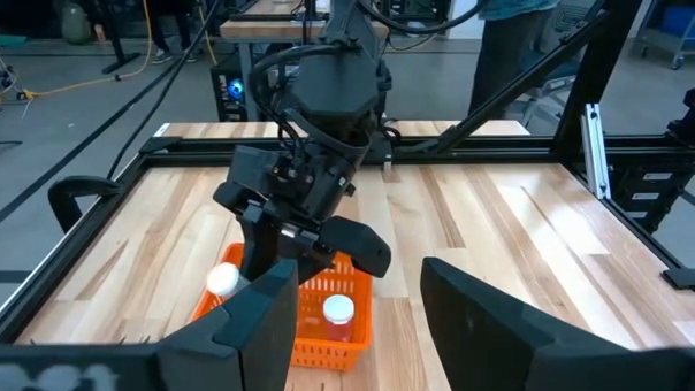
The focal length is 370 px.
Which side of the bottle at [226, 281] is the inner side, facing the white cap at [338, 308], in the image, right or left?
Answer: Right
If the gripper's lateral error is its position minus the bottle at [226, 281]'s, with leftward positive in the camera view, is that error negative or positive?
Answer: Negative
